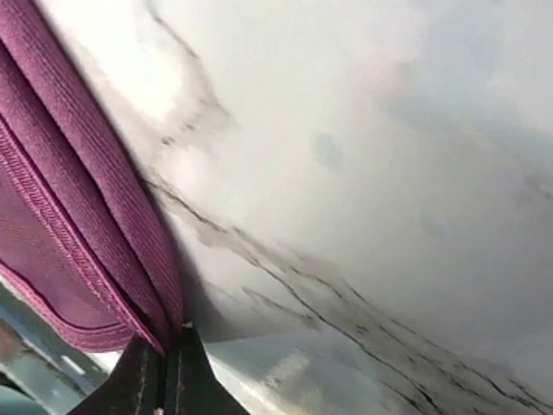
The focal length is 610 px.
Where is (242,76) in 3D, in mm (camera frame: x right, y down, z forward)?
(-4, -14, 69)

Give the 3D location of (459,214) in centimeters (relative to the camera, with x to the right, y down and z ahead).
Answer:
(1.8, 0.1, 6.4)

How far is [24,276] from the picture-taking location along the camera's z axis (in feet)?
0.519

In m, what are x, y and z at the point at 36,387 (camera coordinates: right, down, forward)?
(-0.255, 0.192, 0.608)

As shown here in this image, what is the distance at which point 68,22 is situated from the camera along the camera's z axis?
0.082m

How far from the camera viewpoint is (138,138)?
0.093 m

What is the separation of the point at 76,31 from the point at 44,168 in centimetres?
2.7

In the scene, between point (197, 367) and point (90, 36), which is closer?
point (90, 36)

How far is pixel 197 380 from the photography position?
0.342ft

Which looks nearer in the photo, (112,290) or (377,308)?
(377,308)

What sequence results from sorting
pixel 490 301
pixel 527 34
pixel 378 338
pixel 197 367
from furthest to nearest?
pixel 197 367 → pixel 378 338 → pixel 490 301 → pixel 527 34

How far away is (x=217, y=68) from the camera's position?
0.070 m

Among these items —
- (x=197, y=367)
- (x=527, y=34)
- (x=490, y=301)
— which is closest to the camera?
(x=527, y=34)

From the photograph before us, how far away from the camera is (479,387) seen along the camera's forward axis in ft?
0.276

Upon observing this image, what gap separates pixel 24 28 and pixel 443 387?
0.079 metres

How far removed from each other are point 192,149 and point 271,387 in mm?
72

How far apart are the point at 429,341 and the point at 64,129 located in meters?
0.063

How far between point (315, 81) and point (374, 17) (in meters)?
0.011

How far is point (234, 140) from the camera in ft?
0.257

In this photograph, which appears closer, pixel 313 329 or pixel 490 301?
pixel 490 301

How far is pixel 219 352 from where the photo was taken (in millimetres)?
142

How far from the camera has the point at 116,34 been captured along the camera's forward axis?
77 mm

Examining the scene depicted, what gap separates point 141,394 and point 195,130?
0.146ft
